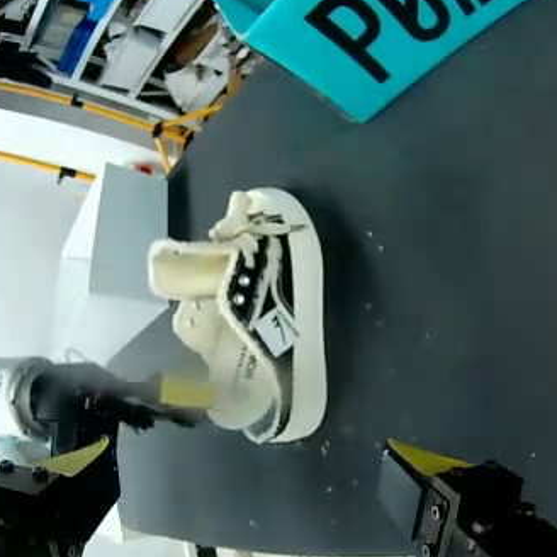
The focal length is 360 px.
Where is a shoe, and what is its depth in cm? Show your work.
Position in the image: (247, 286)
Opposite edges: (217, 224), (311, 432)
Span in the image = √((311 - 217)² + (432 - 224)²) = 228 px
Physical span ≈ 20.4 cm
Depth = focal length × physical span / span in the image = 360 × 20.4 / 228 = 32.2 cm
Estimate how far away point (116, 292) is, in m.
0.54
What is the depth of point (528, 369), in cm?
18.0
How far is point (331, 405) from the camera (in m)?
0.30
